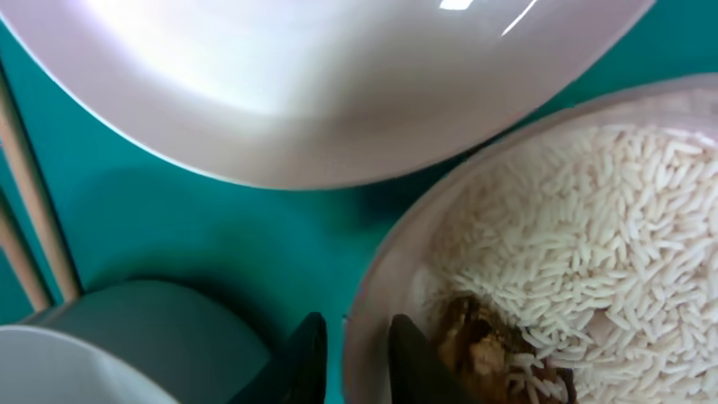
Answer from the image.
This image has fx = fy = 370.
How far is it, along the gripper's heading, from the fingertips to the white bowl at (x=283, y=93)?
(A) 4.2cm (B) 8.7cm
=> A
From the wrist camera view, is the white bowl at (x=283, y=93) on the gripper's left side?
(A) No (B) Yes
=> B
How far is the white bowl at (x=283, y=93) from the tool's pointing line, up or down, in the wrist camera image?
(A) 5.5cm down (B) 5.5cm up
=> B
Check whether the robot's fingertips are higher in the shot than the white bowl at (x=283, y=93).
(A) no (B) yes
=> A
